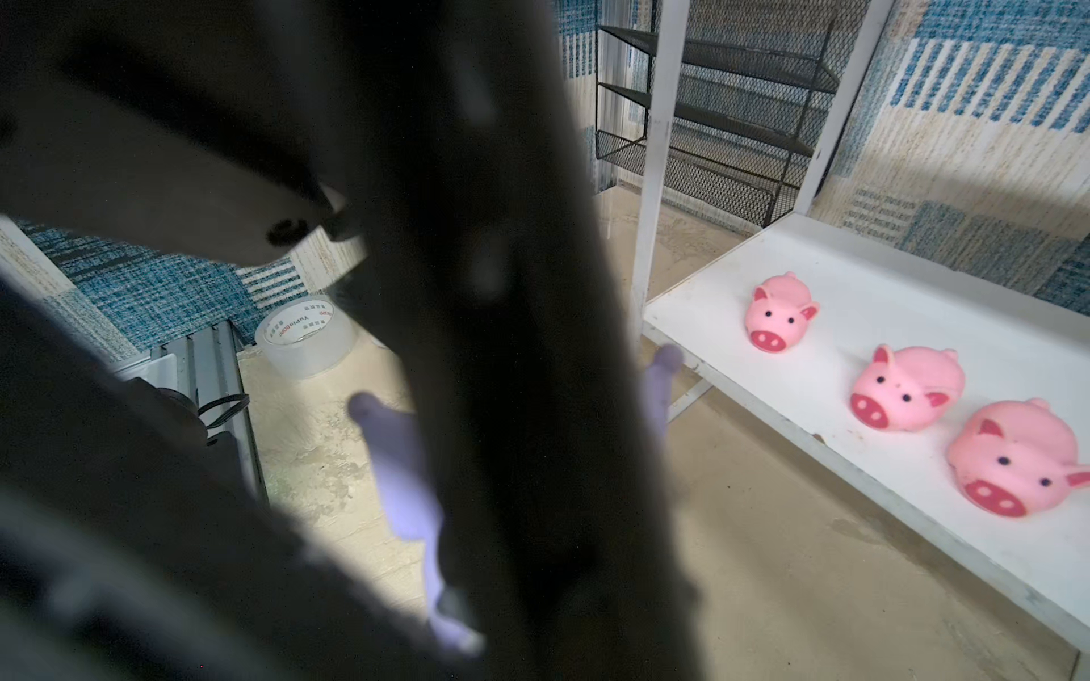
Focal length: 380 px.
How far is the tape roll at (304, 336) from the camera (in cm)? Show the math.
Physical size ≈ 10.4 cm
Opposite edges: (278, 308), (335, 366)
Apparent size = sqrt((335 - 278)^2 + (366 - 308)^2) = 81 px
Distance from the camera = focal length * physical size / apparent size = 380 * 10.4 / 81 = 48.8 cm
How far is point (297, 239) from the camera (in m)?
0.078
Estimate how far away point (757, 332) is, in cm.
21.6
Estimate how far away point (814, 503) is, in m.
0.319
